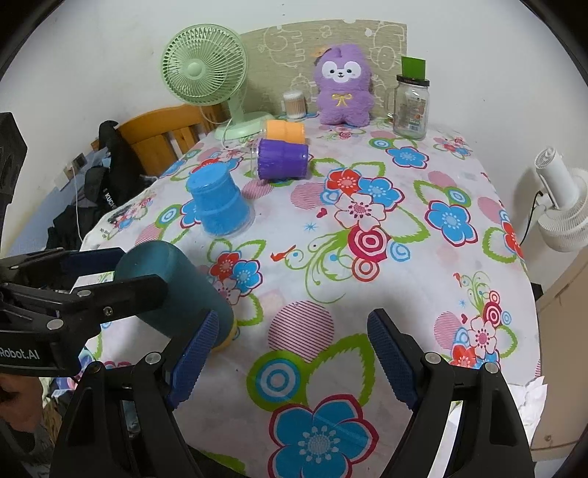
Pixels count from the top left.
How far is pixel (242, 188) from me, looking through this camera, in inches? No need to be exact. 14 inches
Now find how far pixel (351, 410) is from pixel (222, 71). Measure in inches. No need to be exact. 23 inches
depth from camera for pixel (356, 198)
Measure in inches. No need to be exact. 12 inches
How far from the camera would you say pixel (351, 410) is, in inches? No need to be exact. 6 inches
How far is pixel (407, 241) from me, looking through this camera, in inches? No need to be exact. 9 inches
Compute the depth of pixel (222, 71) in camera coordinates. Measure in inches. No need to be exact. 14 inches
